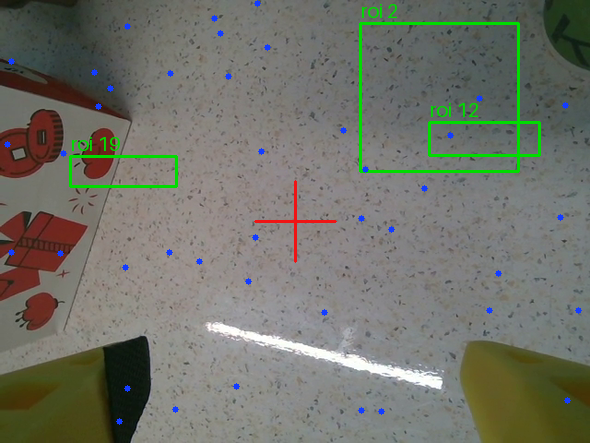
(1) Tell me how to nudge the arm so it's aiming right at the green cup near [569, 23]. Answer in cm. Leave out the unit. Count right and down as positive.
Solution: 11.3, -8.2
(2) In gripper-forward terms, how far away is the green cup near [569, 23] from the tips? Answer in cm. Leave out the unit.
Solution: 10.5
